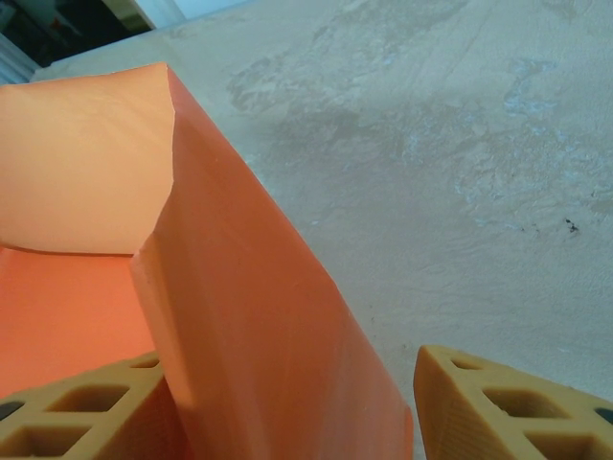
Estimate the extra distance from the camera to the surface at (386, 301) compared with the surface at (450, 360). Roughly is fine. Approximately 158 millimeters.
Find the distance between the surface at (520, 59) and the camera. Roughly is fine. Approximately 284 millimeters.
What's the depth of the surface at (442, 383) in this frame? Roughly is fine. Approximately 78 millimeters.
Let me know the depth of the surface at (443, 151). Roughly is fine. Approximately 273 millimeters.
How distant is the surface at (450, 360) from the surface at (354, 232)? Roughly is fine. Approximately 190 millimeters.
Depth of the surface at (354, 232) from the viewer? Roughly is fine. Approximately 271 millimeters.
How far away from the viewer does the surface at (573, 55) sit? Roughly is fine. Approximately 269 millimeters.
